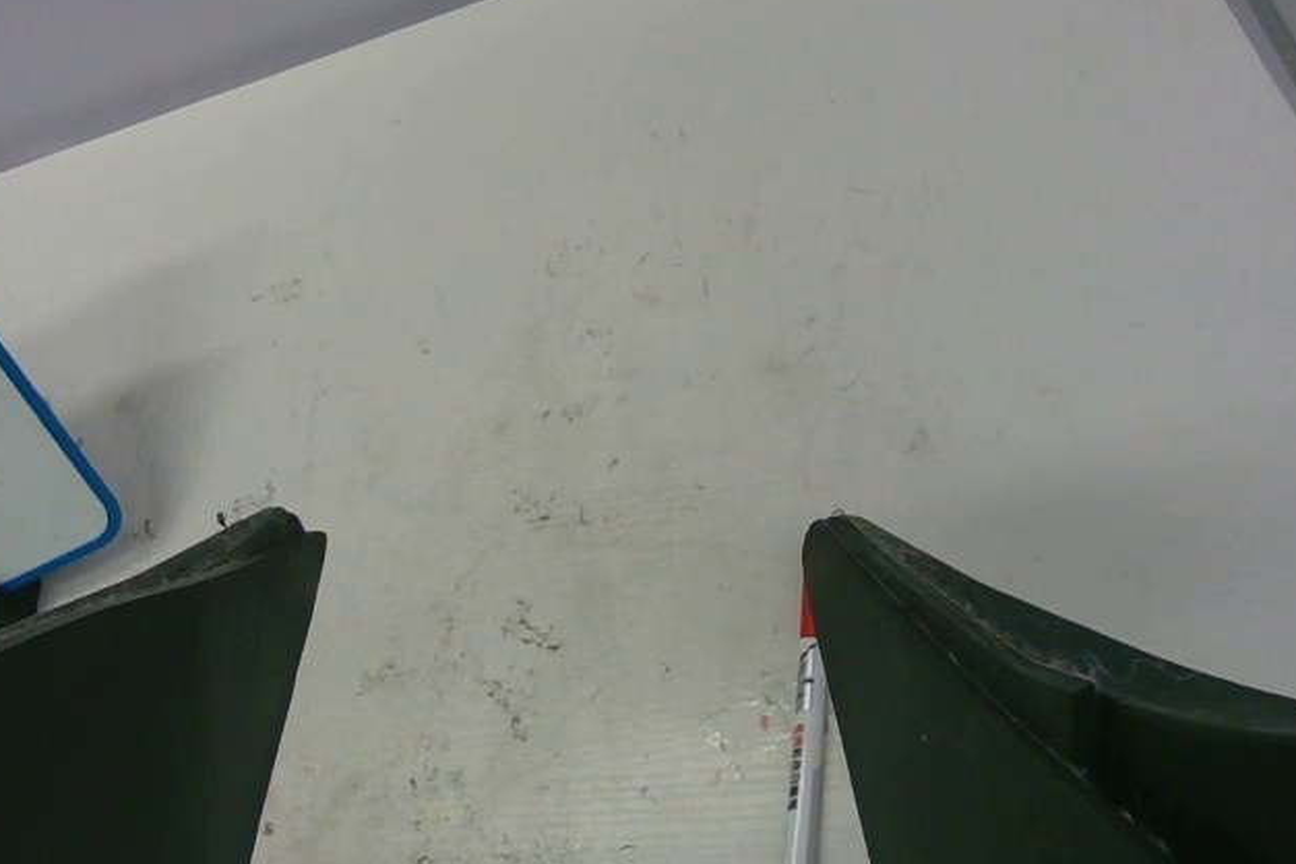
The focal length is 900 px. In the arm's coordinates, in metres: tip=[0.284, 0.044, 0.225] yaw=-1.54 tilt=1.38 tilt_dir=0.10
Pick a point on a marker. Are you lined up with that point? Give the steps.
Marker: pixel (805, 840)
Going straight down, the gripper lands at: (776, 733)
Offset right in the picture: about 0.007 m
Offset up in the picture: about -0.037 m
Picture right, in the arm's axes = (cos(yaw), sin(yaw)) = (cos(-1.54), sin(-1.54)) = (0.031, -1.000)
Picture up, in the arm's axes = (-sin(yaw), cos(yaw)) = (1.000, 0.031)
Move = offset right * picture right + offset up * picture up = 0.007 * (0.031, -1.000) + (-0.037) * (1.000, 0.031) = (-0.037, -0.008) m
Goal = tip + move = (0.284, 0.044) + (-0.037, -0.008) = (0.247, 0.036) m
Distance to move = sqrt((-0.037)^2 + (-0.008)^2) = 0.038 m
Lined up (within 0.02 m)? 0.038 >= 0.02, so no
